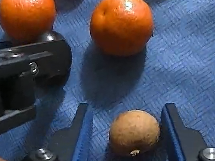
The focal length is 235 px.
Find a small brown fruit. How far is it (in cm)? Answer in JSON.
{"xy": [134, 132], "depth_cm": 10.1}
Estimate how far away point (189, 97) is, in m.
0.125
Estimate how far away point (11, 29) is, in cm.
12.7
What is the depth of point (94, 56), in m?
0.141
